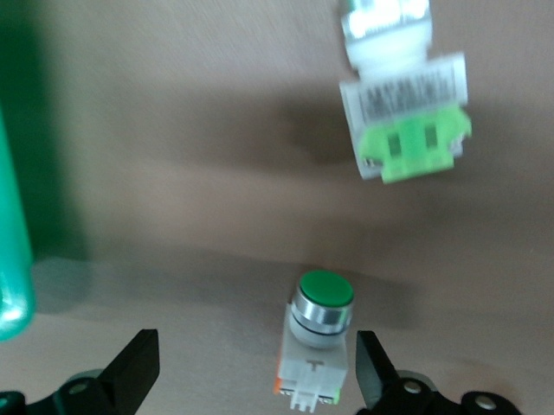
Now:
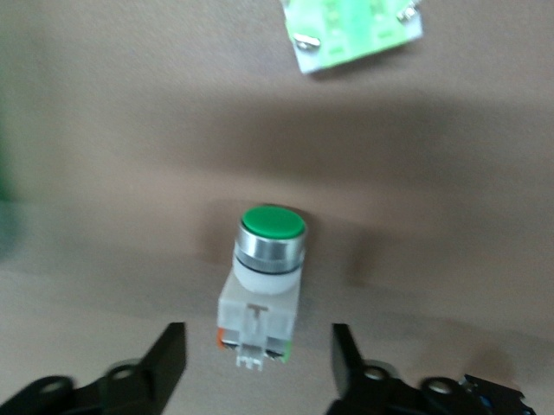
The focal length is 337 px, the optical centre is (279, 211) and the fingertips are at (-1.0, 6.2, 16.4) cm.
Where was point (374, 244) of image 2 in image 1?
[401, 298]
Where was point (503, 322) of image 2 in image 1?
[512, 361]
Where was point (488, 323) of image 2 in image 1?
[499, 362]
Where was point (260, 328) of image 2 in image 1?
[315, 379]
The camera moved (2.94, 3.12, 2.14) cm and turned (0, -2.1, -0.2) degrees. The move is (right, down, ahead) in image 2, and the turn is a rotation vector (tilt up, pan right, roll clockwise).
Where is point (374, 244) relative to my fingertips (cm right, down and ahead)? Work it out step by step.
Same point in image 1: (401, 298)
Lens distortion: small
Corrected for the turn = (401, 298) rotated by (0, 2.1, 0.2) degrees = (415, 300)
Parallax in y = 300 − 244 = 56 px
Pixels from centre = 300 − 211 = 89 px
Depth = (focal length × move down − pixels from centre × move ahead) / parallax = (337 × 3.12 − 89 × 2.14) / 56 = (1051.44 − 190.46) / 56 = 860.98 / 56 = 15.4 cm
Right of the camera = (x − centre x) × depth / focal length = (374 − 279) × 15.4 / 337 = 4.3 cm
Down from the camera = (y − centre y) × depth / focal length = (244 − 211) × 15.4 / 337 = 1.5 cm
From the fingertips = (right, down, depth) − fingertips = (4.3, 1.5, 15.4) − (-1.0, 6.2, 16.4) = (5.3, -4.7, -1.0) cm
Would the fingertips close on that exact spot? no
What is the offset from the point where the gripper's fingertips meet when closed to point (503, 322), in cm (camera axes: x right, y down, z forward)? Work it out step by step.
Same point in image 1: (512, 361)
Lens distortion: small
Corrected for the turn = (512, 361) rotated by (0, 2.1, 0.2) degrees = (530, 366)
Parallax in y = 366 − 322 = 44 px
Pixels from centre = 366 − 211 = 155 px
Depth = (focal length × move down − pixels from centre × move ahead) / parallax = (337 × 3.12 − 155 × 2.14) / 44 = (1051.44 − 331.7) / 44 = 719.74 / 44 = 16.4 cm
Right of the camera ≈ 11.1 cm
Down from the camera ≈ 5.5 cm
From the fingertips = (right, down, depth) − fingertips = (11.1, 5.5, 16.4) − (-1.0, 6.2, 16.4) = (12.1, -0.7, 0.0) cm
Would the fingertips close on that exact spot? no
